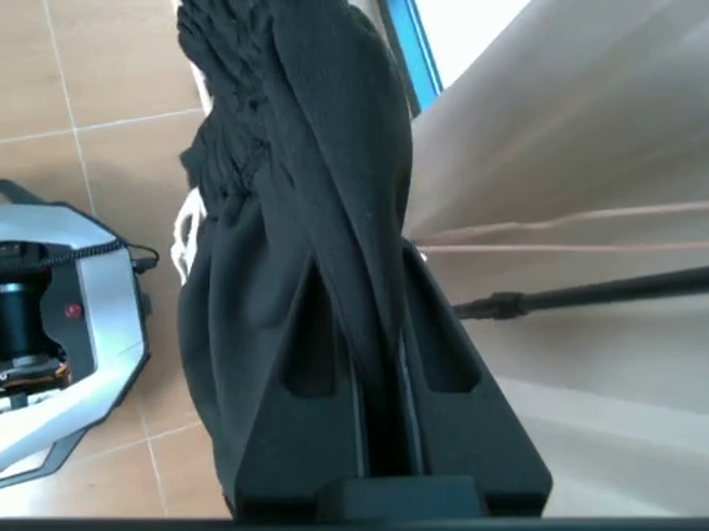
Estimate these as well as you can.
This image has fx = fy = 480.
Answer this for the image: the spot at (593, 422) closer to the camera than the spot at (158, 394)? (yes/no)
yes

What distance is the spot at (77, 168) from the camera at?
1.21 m

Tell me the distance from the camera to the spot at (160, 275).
1.25 m

